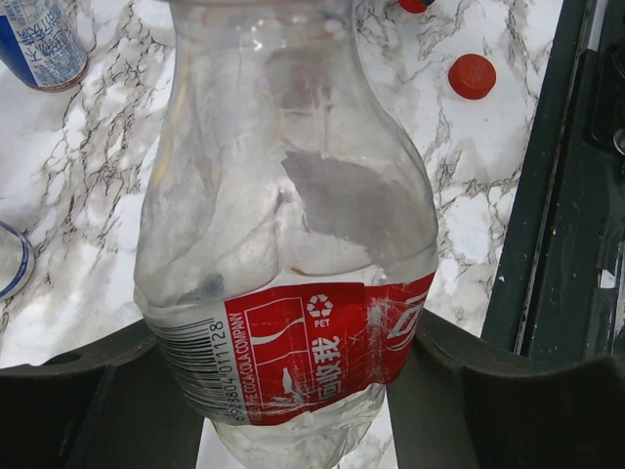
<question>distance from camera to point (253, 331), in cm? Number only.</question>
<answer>7.3</answer>
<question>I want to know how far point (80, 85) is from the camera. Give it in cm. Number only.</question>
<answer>28.6</answer>
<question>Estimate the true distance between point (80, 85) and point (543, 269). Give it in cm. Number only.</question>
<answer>38.7</answer>
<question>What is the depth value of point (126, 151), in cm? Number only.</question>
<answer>27.7</answer>
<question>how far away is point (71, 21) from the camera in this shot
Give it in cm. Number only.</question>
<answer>30.1</answer>
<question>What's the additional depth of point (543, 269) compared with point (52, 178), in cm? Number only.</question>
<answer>4.0</answer>
